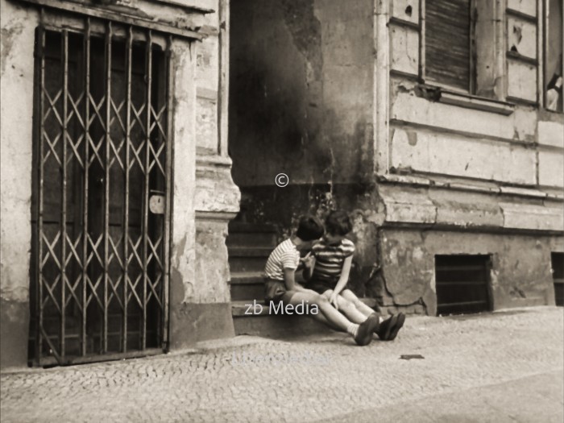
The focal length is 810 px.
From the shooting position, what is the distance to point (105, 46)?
22.1ft

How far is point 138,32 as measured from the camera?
700 cm

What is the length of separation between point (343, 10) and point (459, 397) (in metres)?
5.23

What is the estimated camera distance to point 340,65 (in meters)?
9.56

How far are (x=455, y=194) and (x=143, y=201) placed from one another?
4624 mm

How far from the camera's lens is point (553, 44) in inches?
472

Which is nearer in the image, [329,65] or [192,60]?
[192,60]

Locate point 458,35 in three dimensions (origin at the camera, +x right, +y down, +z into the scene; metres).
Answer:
(2.33, -2.32, 10.73)

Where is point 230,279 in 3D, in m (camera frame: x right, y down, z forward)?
(-0.52, 0.69, 8.31)

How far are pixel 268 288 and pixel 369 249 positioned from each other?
175cm

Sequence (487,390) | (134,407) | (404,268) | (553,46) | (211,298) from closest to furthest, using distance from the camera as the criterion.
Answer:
(134,407), (487,390), (211,298), (404,268), (553,46)

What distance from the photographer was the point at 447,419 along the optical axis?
18.1 ft

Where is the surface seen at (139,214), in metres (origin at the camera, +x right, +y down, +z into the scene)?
(-1.25, 0.03, 7.11)

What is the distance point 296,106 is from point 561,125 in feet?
14.1

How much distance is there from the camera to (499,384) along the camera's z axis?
6.45 metres

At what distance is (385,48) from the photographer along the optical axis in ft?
30.9

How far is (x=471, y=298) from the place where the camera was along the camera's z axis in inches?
411

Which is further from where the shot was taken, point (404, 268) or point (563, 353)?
point (404, 268)

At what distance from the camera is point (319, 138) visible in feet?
31.7

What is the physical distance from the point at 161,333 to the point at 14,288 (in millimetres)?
1374

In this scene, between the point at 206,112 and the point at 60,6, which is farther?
the point at 206,112

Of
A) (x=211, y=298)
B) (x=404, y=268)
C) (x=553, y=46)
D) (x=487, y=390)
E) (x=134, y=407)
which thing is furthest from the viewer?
(x=553, y=46)

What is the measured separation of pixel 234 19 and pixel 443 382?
226 inches
